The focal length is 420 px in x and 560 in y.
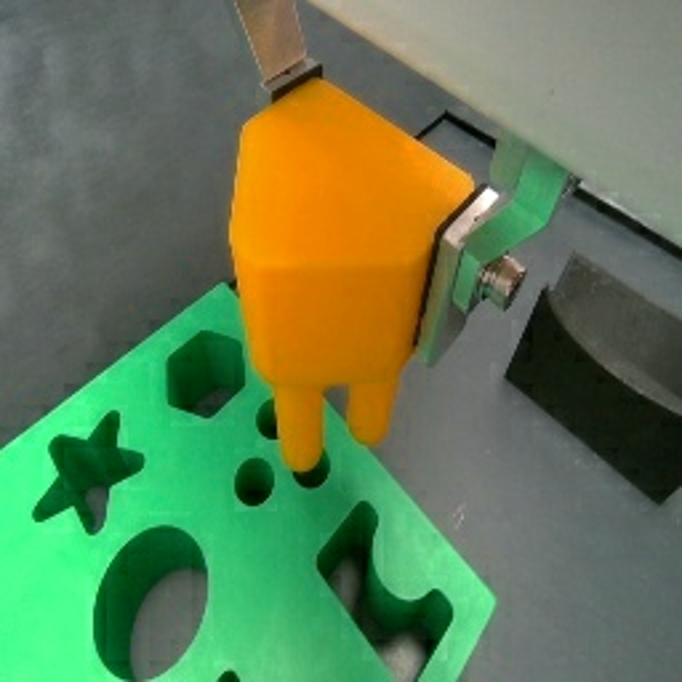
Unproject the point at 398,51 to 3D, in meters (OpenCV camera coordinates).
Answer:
(0.012, -0.041, 0.078)

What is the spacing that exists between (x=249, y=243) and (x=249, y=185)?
18 mm

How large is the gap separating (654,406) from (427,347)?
0.217m

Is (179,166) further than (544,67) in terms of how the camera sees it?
Yes

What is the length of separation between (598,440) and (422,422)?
0.125 meters

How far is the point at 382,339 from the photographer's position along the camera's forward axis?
119mm

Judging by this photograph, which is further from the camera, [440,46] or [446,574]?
[446,574]

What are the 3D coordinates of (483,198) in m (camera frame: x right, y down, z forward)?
(0.041, -0.029, 0.112)

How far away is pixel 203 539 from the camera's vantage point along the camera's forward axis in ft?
0.698

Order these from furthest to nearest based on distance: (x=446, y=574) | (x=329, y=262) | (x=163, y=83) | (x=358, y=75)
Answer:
(x=358, y=75), (x=163, y=83), (x=446, y=574), (x=329, y=262)

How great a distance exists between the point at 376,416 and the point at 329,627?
87 millimetres

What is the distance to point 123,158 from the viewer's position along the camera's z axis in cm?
31.4

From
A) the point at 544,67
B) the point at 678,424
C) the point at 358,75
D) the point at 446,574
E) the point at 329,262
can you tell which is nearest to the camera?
the point at 544,67

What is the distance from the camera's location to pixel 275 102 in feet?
0.444

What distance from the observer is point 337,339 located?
0.117m

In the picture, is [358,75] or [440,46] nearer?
[440,46]

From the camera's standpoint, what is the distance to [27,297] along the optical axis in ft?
0.923

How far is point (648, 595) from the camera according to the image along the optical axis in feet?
0.840

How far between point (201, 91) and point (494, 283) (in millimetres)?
321

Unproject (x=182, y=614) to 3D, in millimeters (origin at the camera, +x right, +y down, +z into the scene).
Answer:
(-87, 117, 240)

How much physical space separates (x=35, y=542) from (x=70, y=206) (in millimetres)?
176

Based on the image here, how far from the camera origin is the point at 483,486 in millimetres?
287

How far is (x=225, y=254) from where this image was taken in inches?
14.31
